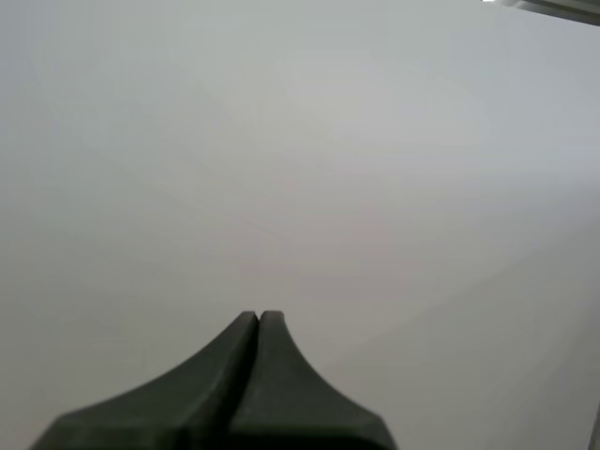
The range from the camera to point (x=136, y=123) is 35.2 centimeters.
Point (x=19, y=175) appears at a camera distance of 34.6 centimeters.
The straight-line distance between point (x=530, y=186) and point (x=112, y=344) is 47.0 centimeters.
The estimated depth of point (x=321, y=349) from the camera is 38.1 centimeters.
